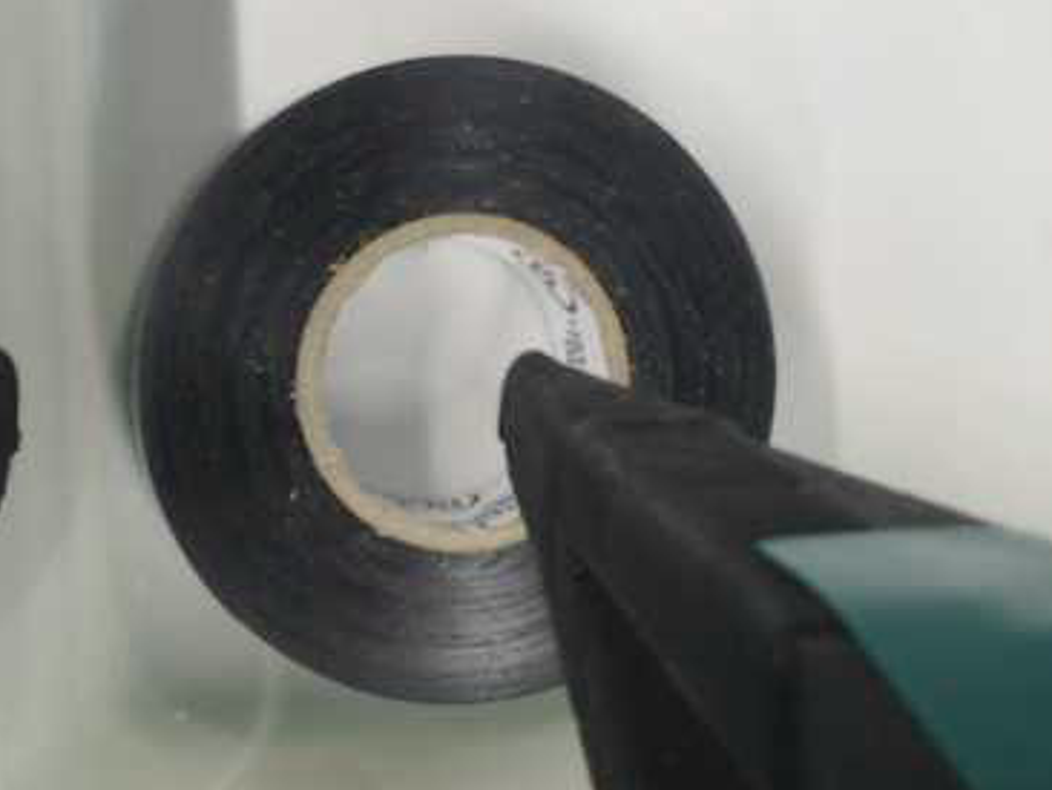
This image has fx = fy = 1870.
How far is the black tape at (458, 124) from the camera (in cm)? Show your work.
Physical size ≈ 7.1 cm
Edges: (227, 612), (645, 115)
Apparent size = √((645 - 227)² + (612 - 115)²) = 649 px
Distance from the camera = focal length × physical size / apparent size = 1870 × 7.1 / 649 = 20.5 cm
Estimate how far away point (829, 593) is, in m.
0.09
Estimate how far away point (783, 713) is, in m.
0.09
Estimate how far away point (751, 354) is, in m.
0.21
